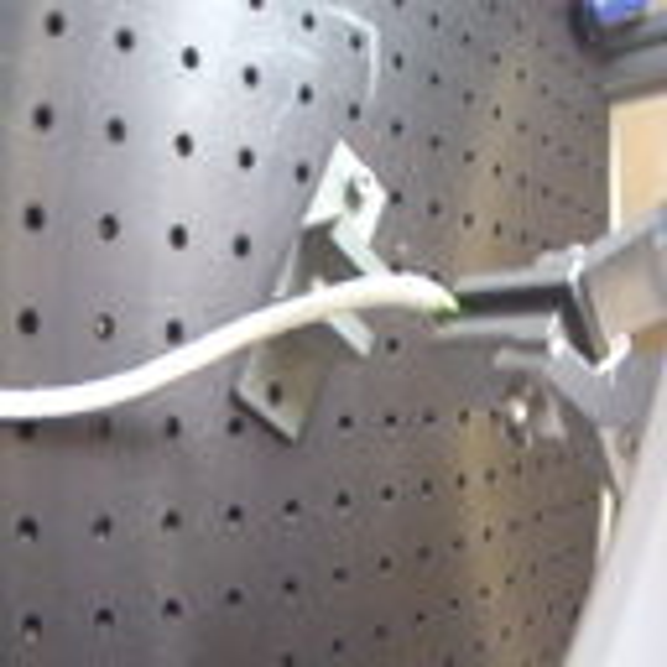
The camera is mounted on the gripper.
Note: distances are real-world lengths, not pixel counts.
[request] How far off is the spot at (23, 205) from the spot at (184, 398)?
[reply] 7.3 centimeters or so.
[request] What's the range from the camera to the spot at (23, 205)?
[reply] Close to 15.0 centimeters.
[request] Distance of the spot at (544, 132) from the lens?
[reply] Its depth is about 31.2 centimeters.
